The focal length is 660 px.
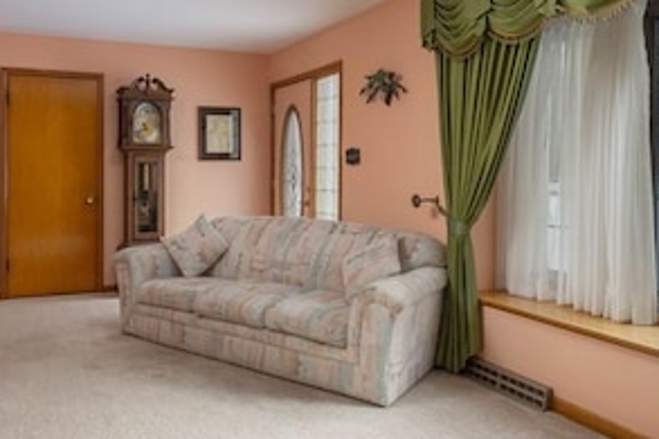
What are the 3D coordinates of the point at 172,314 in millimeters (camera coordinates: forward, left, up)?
(4556, 1089, -634)

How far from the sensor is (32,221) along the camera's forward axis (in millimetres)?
6077

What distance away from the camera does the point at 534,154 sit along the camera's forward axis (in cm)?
388

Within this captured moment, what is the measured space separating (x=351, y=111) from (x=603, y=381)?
292 cm

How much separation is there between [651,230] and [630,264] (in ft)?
0.61

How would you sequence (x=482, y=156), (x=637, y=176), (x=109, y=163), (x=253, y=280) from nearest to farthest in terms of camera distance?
(x=637, y=176) → (x=482, y=156) → (x=253, y=280) → (x=109, y=163)

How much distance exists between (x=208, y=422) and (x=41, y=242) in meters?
3.64

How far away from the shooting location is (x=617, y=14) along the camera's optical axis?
129 inches

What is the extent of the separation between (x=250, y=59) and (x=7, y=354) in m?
3.91

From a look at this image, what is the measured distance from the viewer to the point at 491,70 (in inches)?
148

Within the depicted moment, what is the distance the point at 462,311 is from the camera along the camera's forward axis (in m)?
3.99

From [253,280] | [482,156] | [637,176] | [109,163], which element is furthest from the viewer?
[109,163]

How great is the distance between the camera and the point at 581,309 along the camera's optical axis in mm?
3586

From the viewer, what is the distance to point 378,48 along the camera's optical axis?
497cm

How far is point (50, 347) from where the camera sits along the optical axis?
447 cm

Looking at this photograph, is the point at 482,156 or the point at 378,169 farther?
the point at 378,169

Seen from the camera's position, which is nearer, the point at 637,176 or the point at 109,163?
the point at 637,176

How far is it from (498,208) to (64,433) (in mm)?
2725

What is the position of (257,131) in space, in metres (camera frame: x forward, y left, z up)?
(7.01, 0.78, 0.95)

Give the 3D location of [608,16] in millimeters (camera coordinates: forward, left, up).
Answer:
(3187, -1325, 976)

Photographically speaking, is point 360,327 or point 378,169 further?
point 378,169

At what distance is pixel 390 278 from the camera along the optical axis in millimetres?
3783

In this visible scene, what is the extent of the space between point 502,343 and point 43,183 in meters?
4.43
